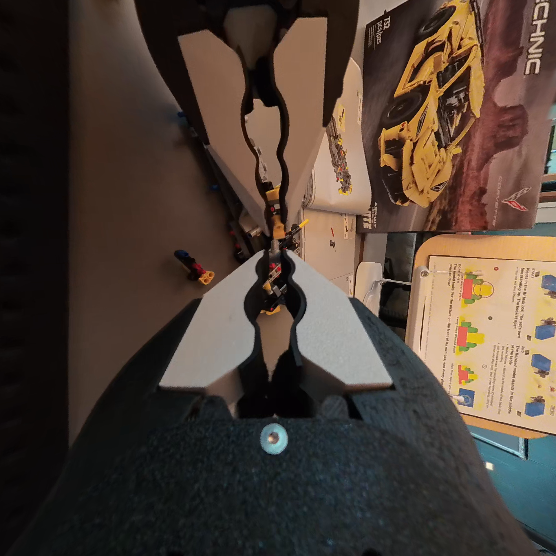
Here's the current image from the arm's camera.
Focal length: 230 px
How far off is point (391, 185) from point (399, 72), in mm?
189
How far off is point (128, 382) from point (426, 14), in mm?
618
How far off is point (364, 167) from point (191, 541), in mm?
528
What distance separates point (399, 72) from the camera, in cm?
41.1
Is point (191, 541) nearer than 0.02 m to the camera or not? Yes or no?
no
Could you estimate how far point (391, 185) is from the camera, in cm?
44.4
